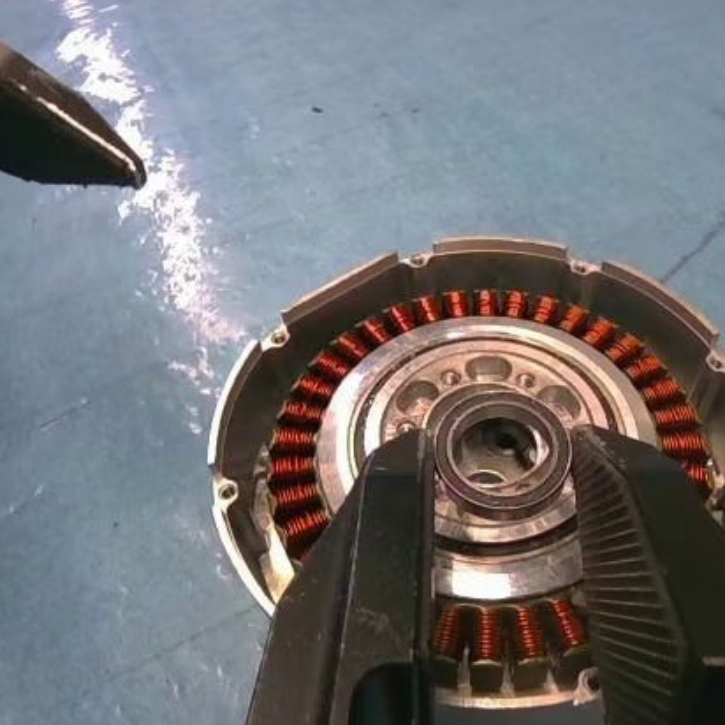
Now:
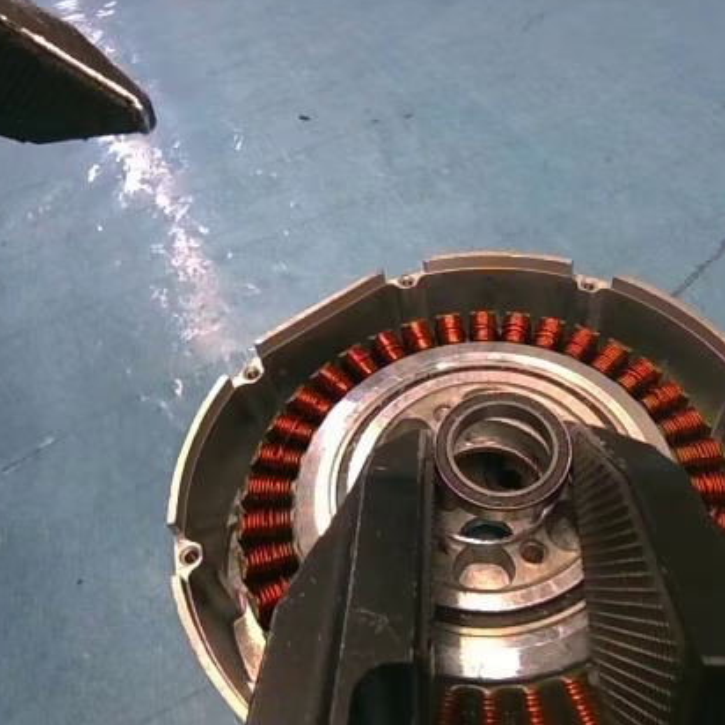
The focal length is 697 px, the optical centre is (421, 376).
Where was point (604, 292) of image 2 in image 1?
[594, 275]
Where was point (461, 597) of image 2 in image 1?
[464, 530]
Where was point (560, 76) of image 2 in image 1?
[559, 77]
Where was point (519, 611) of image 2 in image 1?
[514, 543]
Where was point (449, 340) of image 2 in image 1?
[455, 314]
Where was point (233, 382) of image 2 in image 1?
[262, 346]
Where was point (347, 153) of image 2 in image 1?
[358, 145]
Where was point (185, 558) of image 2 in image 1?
[223, 494]
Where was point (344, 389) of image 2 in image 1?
[360, 355]
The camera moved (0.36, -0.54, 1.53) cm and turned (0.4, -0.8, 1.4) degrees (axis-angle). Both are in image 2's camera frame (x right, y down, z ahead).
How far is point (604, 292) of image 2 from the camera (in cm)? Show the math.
In image 1: (594, 275)
Lens distortion: small
Corrected for the turn = (594, 275) rotated by (-0.4, 0.8, -1.4) degrees = (602, 275)
Shift in y = 275 - 292 = -17 px
Pixels from centre = 275 - 376 = -101 px
Depth = (focal length * move down - pixels from centre * move ahead) / shift = (697 * (-0.54) - (-101) * 1.53) / (-17) = (-376.38 - (-154.53)) / (-17) = -221.85 / (-17) = 13.0 cm
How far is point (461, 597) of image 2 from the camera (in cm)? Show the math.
In image 1: (464, 530)
Lens distortion: small
Corrected for the turn = (464, 530) rotated by (-0.4, 0.8, -1.4) degrees = (478, 534)
Shift in y = 534 - 597 = -63 px
Pixels from centre = 534 - 376 = 158 px
Depth = (focal length * move down - pixels from centre * move ahead) / shift = (697 * (-0.54) - 158 * 1.53) / (-63) = (-376.38 - 241.74) / (-63) = -618.12 / (-63) = 9.8 cm
